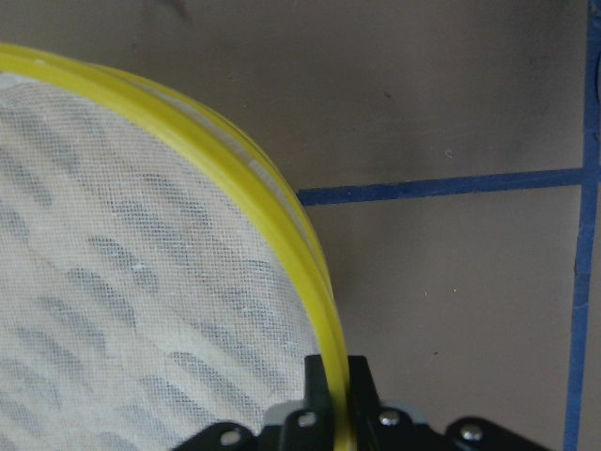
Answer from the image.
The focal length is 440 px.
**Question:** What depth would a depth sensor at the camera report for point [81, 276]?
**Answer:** 16.5 cm

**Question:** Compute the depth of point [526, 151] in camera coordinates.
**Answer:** 25.7 cm

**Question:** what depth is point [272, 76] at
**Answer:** 24.8 cm

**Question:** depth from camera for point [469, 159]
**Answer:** 25.8 cm

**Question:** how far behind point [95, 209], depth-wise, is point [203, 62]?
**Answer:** 8.9 cm

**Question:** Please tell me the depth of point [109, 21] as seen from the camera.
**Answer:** 24.1 cm

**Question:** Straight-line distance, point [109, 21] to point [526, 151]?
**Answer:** 24.9 cm

